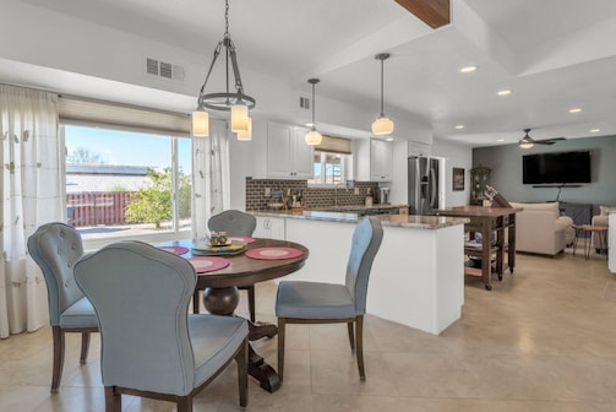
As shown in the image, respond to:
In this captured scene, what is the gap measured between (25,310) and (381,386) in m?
2.83

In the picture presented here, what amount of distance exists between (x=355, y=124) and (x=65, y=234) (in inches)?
152

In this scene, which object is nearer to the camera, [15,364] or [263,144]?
[15,364]

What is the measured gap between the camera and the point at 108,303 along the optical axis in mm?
1217

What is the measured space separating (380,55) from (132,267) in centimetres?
272

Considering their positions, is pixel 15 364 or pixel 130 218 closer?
pixel 15 364

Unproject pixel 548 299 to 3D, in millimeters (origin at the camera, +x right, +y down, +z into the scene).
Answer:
(2401, 939, 3589)

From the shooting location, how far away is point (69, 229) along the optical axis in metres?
2.07

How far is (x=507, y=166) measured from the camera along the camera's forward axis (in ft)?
30.0

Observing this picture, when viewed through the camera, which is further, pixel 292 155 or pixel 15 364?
pixel 292 155

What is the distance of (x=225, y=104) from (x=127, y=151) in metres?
1.81

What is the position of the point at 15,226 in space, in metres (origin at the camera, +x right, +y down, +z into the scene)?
(-2.37, 0.16, 2.50)

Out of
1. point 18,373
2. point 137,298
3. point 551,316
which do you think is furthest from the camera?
point 551,316

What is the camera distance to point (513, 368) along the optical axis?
224 cm

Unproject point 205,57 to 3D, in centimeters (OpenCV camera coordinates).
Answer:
(-100, -144, 308)

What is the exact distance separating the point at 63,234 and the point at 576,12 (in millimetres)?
4253

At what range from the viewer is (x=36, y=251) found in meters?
1.73

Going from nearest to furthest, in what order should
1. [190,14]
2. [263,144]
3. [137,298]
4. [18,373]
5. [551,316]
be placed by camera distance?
1. [137,298]
2. [18,373]
3. [190,14]
4. [551,316]
5. [263,144]

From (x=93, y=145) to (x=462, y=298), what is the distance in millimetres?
3784

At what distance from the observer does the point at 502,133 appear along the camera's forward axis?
23.0 ft

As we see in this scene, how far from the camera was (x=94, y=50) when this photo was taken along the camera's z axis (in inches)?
94.0

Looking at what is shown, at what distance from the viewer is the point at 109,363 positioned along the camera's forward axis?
51.0 inches
